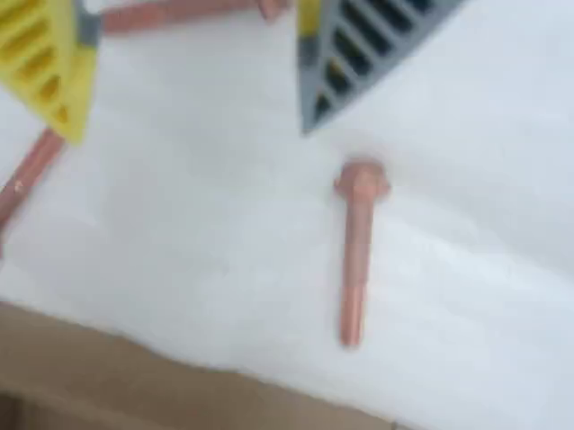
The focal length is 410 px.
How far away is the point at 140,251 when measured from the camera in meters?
0.195

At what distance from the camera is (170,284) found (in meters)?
0.196

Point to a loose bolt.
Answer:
[358,250]

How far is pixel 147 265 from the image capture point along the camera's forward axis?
195 millimetres

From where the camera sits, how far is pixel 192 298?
196 mm
